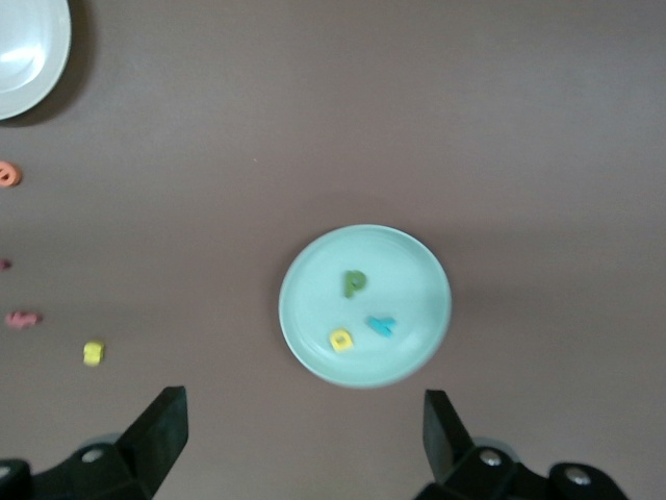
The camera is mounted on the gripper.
Say how far the tool tip is from the blue plate at column 366, row 292. In inches, please. Round it. approx 13 inches
